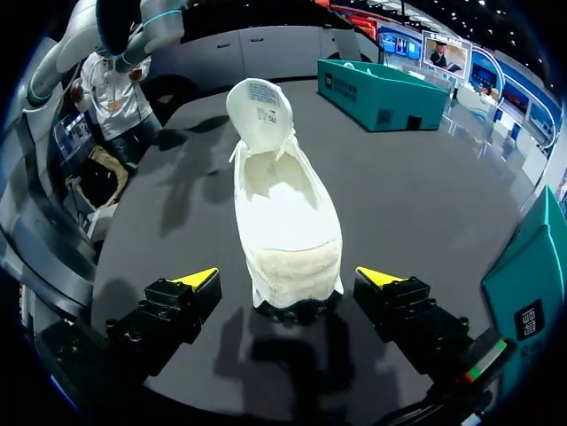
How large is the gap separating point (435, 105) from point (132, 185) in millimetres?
829

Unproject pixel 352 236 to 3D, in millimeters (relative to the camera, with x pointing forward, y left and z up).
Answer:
(225, -81, -40)

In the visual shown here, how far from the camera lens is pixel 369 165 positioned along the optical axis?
31.5 centimetres

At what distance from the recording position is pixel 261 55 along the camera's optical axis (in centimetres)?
181.0

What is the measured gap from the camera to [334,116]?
462 millimetres

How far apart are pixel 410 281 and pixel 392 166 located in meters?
0.299

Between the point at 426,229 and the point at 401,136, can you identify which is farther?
the point at 401,136

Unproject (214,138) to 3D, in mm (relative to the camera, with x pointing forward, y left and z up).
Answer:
(424, 181, 162)

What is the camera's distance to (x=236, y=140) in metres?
0.405

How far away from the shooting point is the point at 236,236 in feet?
0.778

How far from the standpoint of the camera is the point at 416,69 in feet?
11.593

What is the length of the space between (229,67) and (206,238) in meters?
2.453

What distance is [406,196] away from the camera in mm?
260

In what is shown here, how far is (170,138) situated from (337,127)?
1.605ft

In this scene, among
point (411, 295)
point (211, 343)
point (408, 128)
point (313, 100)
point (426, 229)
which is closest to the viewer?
point (411, 295)

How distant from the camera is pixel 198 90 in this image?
192.0 centimetres

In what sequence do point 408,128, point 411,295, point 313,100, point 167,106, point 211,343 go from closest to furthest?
point 411,295 < point 211,343 < point 408,128 < point 313,100 < point 167,106

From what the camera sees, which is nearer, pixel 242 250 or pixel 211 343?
pixel 211 343

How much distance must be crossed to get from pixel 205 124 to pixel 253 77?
6.804 ft

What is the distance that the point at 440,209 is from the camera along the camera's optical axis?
9.29 inches

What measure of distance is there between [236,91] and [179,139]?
414 mm

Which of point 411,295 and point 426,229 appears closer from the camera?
point 411,295

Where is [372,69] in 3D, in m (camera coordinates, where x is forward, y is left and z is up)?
(0.576, -0.353, 0.559)
